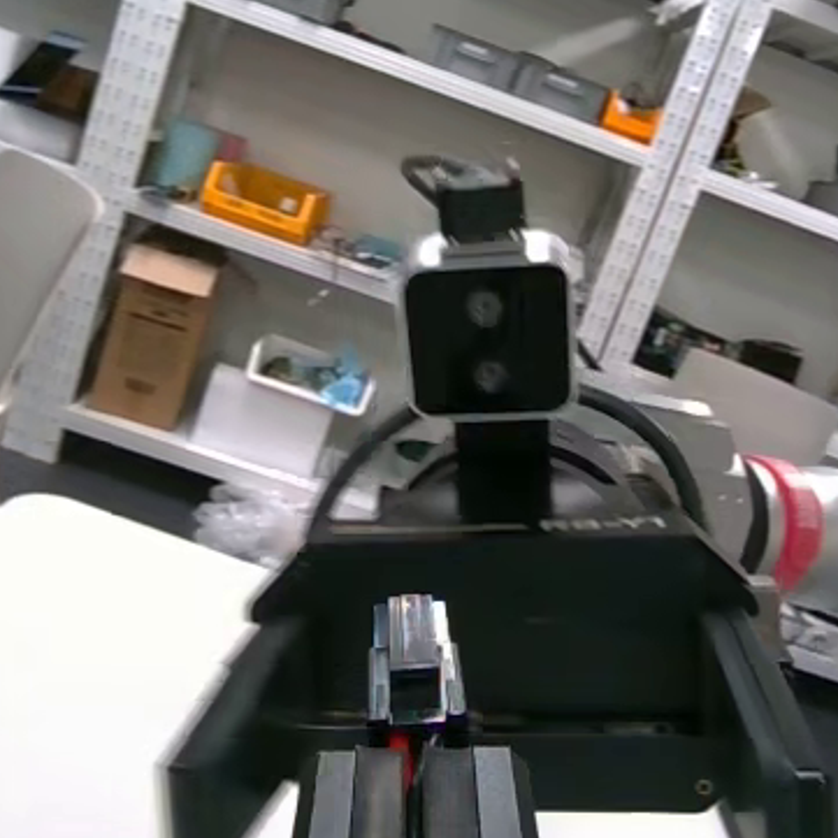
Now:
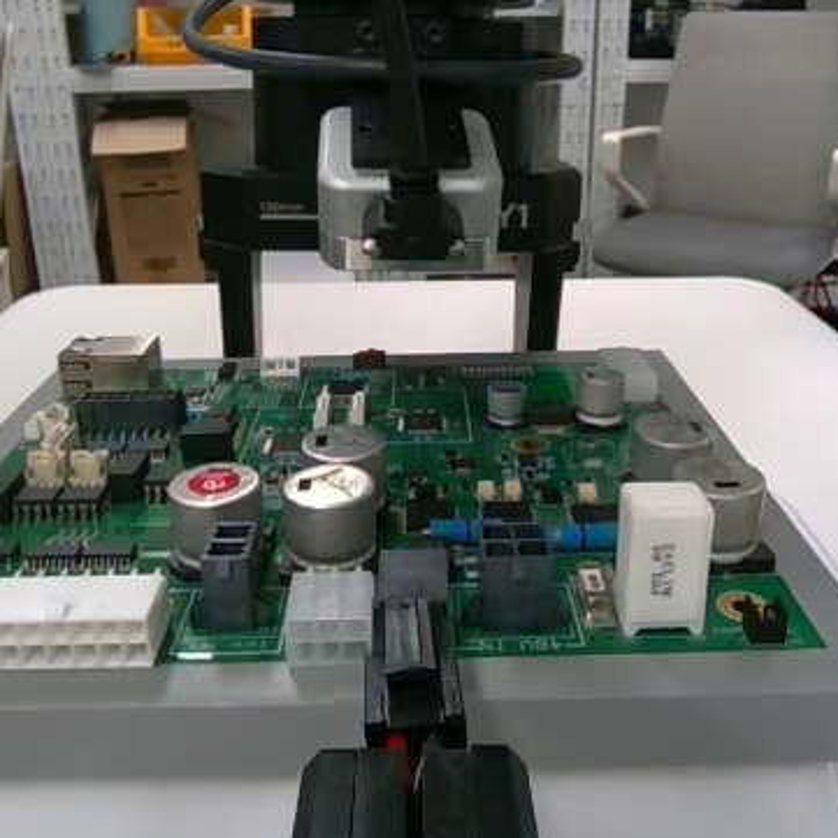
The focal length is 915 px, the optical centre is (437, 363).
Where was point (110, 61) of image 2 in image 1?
[171, 194]
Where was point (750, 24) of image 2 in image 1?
[745, 377]
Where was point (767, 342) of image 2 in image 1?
hidden
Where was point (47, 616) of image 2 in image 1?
out of view
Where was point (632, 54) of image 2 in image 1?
[635, 361]
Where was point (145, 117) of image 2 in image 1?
[181, 253]
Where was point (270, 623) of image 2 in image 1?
out of view
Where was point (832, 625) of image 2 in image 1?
out of view
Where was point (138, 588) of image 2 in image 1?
out of view
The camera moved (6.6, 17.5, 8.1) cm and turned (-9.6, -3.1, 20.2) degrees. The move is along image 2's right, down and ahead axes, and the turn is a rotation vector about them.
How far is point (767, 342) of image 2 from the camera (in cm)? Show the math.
Same point in image 1: hidden, so can't triangulate
Depth by eye ≈ 73.3 cm
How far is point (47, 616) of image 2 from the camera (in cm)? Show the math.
Same point in image 1: out of view, so can't triangulate
Depth by eye ≈ 15.3 cm
